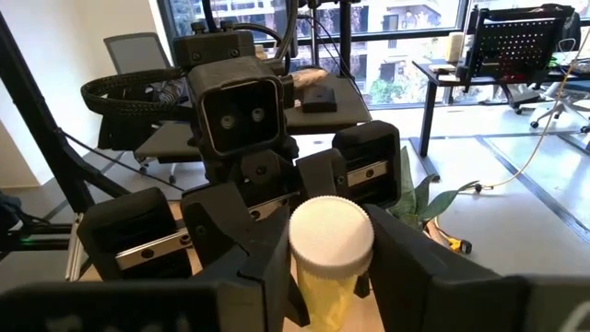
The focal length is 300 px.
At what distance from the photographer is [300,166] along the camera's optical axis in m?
0.164

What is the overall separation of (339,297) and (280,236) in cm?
4.4

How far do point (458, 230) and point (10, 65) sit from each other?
2058mm

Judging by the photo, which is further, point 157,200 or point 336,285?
point 157,200

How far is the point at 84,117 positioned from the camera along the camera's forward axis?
109.56 inches

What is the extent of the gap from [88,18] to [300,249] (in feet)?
11.733

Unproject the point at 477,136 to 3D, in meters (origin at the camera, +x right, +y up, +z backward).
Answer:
(1.699, 0.286, -2.861)

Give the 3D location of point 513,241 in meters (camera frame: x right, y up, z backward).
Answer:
(1.239, -0.437, -1.735)

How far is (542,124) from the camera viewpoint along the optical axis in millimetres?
2975

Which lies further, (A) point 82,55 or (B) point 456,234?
(A) point 82,55

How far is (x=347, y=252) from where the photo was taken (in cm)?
8.5

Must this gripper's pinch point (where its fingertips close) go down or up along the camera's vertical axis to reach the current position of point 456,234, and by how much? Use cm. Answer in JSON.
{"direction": "down", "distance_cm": 39.6}

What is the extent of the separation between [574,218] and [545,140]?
1148mm

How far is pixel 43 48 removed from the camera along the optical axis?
240.9 cm

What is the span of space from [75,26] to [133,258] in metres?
3.432

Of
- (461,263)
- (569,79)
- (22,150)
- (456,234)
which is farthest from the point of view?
(22,150)

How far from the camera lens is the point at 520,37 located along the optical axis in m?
1.805

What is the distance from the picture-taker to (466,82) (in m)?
1.958

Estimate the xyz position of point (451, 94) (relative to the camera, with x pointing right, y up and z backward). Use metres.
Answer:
(1.715, 0.826, -3.408)

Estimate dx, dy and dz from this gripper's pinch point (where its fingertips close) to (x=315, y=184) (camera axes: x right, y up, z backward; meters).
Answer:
(-0.003, 0.009, -0.053)

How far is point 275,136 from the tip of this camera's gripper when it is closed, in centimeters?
8.4

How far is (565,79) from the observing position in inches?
76.51

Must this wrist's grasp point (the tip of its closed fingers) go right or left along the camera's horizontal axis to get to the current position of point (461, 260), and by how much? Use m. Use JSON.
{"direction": "right", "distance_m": 0.025}

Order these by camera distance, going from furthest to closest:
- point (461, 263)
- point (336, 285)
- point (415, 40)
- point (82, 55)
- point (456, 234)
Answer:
point (415, 40)
point (82, 55)
point (456, 234)
point (336, 285)
point (461, 263)

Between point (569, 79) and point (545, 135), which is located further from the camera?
point (545, 135)

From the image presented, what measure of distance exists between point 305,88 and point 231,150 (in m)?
0.976

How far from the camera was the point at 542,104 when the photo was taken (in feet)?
10.452
